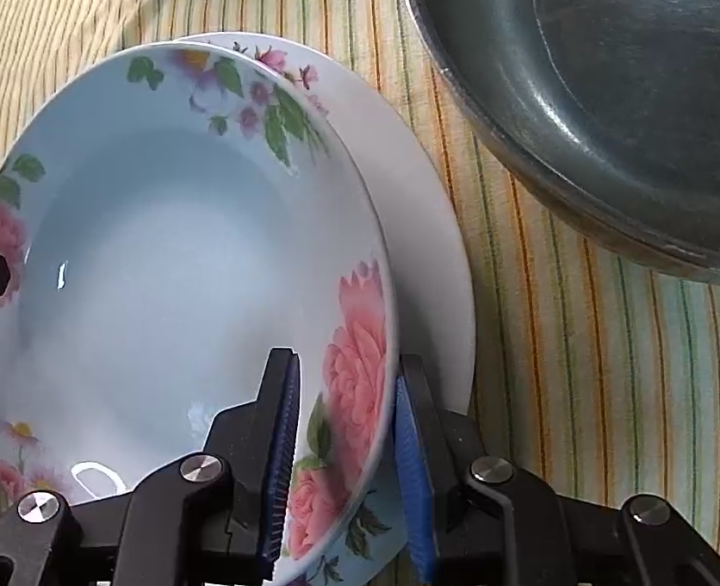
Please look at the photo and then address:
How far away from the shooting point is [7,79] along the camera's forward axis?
10.67 inches

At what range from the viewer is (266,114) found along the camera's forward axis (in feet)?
0.42

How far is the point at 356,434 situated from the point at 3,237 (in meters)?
0.16

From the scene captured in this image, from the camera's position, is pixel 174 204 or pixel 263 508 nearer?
pixel 263 508

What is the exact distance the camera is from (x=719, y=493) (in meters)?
0.12

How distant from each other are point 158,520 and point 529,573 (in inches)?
1.92

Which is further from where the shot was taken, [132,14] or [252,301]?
[132,14]

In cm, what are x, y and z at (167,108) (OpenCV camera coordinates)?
(-5.9, -5.6, 14.8)

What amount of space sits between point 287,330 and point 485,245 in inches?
2.41

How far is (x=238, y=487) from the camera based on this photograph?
76 mm

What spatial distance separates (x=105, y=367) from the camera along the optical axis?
6.68 inches

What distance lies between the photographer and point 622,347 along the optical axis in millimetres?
134

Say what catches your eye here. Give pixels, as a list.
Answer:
- plain white plate (420, 223)
- large steel bowl (688, 51)

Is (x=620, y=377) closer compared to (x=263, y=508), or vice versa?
(x=263, y=508)

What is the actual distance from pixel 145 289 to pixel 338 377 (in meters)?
0.08

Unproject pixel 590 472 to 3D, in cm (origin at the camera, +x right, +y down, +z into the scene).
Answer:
(6.4, 5.1, 13.1)

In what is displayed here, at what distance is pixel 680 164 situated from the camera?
12.7 centimetres

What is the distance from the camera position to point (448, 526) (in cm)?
7.1
